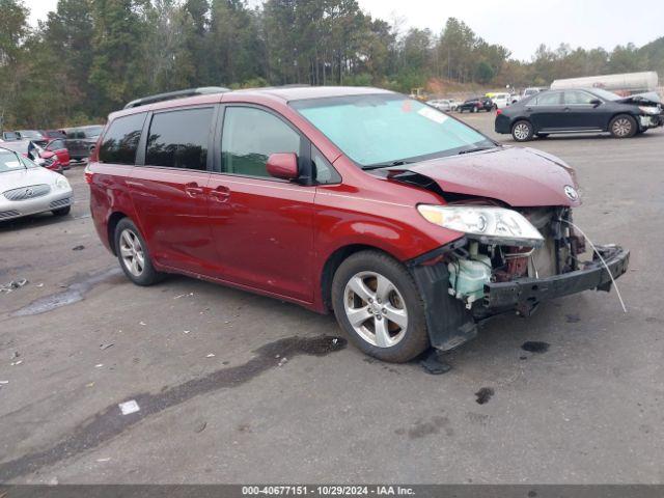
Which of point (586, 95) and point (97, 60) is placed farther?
point (97, 60)

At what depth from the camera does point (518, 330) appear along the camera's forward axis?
443cm

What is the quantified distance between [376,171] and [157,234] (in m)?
2.66

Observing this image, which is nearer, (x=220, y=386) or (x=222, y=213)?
(x=220, y=386)

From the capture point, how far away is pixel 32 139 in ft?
87.2

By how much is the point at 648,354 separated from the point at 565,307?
36.4 inches

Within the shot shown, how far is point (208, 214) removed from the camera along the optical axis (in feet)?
16.8

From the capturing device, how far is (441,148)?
4719 mm

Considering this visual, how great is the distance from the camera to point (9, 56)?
42.3m

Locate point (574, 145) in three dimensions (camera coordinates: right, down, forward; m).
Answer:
(6.54, -2.79, 16.45)

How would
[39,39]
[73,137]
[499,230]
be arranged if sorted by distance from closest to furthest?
[499,230]
[73,137]
[39,39]

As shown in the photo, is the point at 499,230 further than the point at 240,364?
No

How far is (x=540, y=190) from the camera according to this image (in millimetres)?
3883

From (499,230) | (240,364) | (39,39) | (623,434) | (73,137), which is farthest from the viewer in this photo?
(39,39)

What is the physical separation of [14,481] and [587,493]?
9.32ft

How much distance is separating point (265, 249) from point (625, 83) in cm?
5438

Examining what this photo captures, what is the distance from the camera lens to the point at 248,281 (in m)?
4.98

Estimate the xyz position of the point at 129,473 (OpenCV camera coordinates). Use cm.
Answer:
(-105, 116, 315)

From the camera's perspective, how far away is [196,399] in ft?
12.7

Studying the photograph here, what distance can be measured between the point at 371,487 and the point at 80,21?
84.9 meters

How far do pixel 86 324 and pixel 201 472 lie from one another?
2.94 m

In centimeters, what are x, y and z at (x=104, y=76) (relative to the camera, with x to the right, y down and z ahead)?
(-2545, -1930, 6806)

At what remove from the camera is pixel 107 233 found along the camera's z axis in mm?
6684
